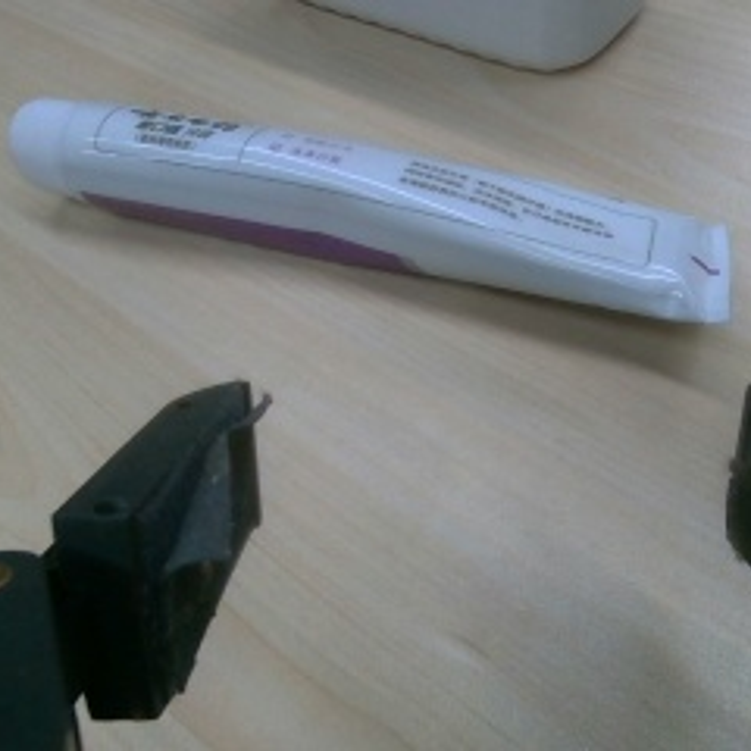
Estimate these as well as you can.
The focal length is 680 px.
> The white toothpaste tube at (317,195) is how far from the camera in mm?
170
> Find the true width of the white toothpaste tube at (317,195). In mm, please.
29
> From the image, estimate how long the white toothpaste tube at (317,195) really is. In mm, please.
197
